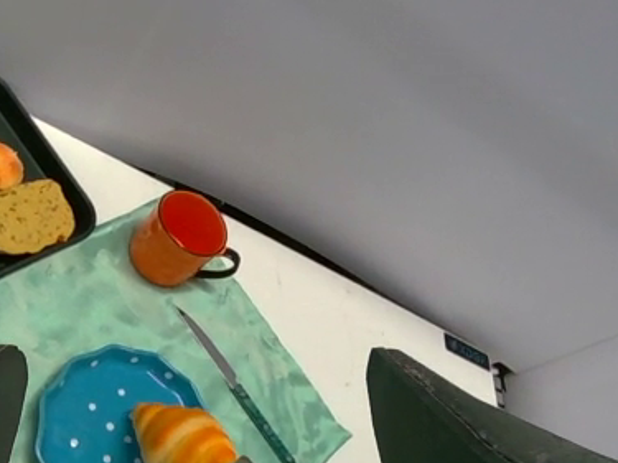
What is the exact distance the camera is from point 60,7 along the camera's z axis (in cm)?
67.8

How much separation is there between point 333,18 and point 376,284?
45.0cm

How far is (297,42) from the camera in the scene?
72.4cm

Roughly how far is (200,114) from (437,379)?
71.2 cm

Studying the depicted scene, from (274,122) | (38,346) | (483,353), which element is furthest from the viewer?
(483,353)

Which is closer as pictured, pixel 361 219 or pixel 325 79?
pixel 325 79

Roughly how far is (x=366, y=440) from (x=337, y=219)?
0.30 m

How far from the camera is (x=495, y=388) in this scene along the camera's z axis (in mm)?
1106

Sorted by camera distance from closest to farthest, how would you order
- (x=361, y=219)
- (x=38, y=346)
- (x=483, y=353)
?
(x=38, y=346), (x=361, y=219), (x=483, y=353)

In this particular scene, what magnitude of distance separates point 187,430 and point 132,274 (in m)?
0.23

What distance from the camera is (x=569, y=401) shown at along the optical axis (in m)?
1.06

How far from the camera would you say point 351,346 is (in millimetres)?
918

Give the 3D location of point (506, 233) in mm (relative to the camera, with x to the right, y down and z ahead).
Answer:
(264, 4, 923)

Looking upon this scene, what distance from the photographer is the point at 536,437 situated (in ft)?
0.32

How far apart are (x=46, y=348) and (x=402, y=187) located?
1.623 feet

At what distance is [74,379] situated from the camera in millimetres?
605

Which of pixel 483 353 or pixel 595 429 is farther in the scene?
pixel 483 353

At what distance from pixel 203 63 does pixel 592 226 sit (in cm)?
54.4

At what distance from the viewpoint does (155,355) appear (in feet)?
2.19

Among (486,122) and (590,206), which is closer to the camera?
(486,122)

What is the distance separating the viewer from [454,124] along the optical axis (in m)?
0.80

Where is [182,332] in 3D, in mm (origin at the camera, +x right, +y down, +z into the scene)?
(-147, 116, 732)

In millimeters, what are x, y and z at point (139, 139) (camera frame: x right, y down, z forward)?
(-217, -118, 820)
